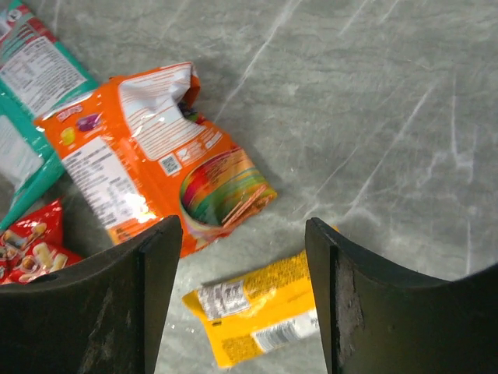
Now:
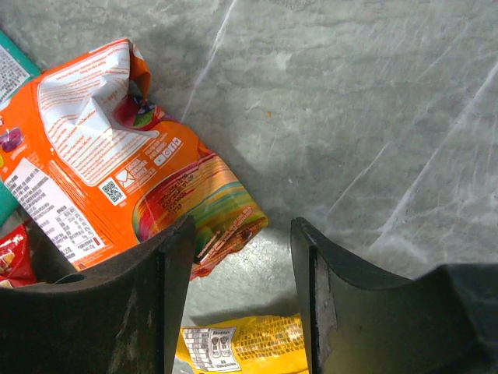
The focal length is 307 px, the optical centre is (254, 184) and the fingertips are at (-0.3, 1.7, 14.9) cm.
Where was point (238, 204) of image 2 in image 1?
[256, 183]
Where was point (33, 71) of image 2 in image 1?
[88, 76]
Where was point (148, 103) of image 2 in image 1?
[191, 108]
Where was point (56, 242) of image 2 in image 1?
[100, 210]
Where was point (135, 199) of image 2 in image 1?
[188, 171]
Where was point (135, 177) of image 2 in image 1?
[192, 154]
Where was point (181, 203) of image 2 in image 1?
[218, 178]
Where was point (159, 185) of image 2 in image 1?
[205, 163]
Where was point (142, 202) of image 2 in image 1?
[192, 173]
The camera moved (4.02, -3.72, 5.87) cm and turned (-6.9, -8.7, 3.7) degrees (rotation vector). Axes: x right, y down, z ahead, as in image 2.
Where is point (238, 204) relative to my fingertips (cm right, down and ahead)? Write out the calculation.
In image 1: (256, 183)
Lens distortion: small
With the camera's turn undone = (256, 183) rotated by (6.9, 8.7, -3.7) degrees = (302, 144)
Shift in x = 302 - 238 = 64 px
Pixels from centre = 302 - 254 = 48 px
Depth = (focal length * move right - pixels from centre * move ahead) / shift = (307 * 4.02 - 48 * 5.87) / 64 = (1234.14 - 281.76) / 64 = 952.38 / 64 = 14.9 cm
Right of the camera = (x - centre x) * depth / focal length = (238 - 254) * 14.9 / 307 = -0.8 cm
Down from the camera = (y - centre y) * depth / focal length = (204 - 184) * 14.9 / 307 = 1.0 cm
From the fingertips = (right, down, depth) - fingertips = (-0.8, 1.0, 14.9) - (-0.3, 1.7, 14.9) = (-0.5, -0.7, 0.0) cm
Would the fingertips close on that exact spot? yes
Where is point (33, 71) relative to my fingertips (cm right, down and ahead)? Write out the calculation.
In image 1: (88, 76)
Lens distortion: small
With the camera's turn undone = (88, 76) rotated by (6.9, 8.7, -3.7) degrees = (130, 51)
Shift in x = 130 - 33 = 97 px
Pixels from centre = 130 - 254 = -124 px
Depth = (focal length * move right - pixels from centre * move ahead) / shift = (307 * 4.02 - (-124) * 5.87) / 97 = (1234.14 - (-727.88)) / 97 = 1962.02 / 97 = 20.2 cm
Right of the camera ~ -14.8 cm
Down from the camera ~ -7.6 cm
From the fingertips = (right, down, depth) - fingertips = (-14.8, -7.6, 20.2) - (-0.3, 1.7, 14.9) = (-14.5, -9.3, 5.3) cm
Would the fingertips close on that exact spot? no
